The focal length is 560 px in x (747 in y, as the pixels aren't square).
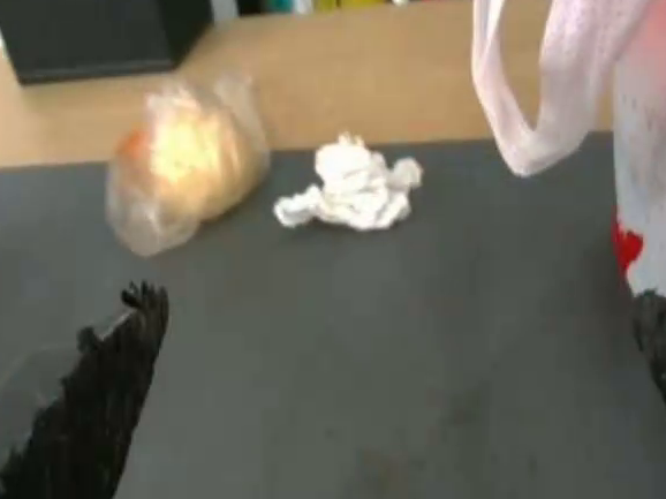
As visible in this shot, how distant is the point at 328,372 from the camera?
0.292 m

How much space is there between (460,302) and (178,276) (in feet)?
0.598

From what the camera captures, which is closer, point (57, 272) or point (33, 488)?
point (33, 488)

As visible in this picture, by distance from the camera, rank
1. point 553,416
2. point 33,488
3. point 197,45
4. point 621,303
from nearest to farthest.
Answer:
1. point 33,488
2. point 553,416
3. point 621,303
4. point 197,45

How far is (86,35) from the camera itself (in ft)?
2.064

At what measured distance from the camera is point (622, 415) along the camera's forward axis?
0.243 m

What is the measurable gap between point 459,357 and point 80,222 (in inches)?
12.11

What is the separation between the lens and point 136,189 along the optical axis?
0.393 meters

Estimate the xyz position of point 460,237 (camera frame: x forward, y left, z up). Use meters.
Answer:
(0.347, -0.080, 0.006)

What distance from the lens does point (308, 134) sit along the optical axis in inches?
18.75

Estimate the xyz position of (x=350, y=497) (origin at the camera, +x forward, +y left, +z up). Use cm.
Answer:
(24.1, -0.8, -8.1)

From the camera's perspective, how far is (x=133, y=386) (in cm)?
10.6

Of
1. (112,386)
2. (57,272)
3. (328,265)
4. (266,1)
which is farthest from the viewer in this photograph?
(266,1)

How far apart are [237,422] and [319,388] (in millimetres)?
43

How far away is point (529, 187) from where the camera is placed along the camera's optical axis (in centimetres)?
37.0

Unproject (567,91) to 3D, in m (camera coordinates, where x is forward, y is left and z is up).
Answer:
(0.121, -0.051, 0.026)

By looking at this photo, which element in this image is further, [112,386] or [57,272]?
[57,272]

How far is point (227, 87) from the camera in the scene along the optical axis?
1.567 ft

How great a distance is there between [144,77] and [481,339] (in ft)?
1.551

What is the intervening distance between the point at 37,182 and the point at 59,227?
8.1 cm

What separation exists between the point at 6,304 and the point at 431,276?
284 mm

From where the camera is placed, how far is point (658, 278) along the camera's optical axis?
189 millimetres

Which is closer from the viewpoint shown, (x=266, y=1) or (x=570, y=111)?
(x=570, y=111)
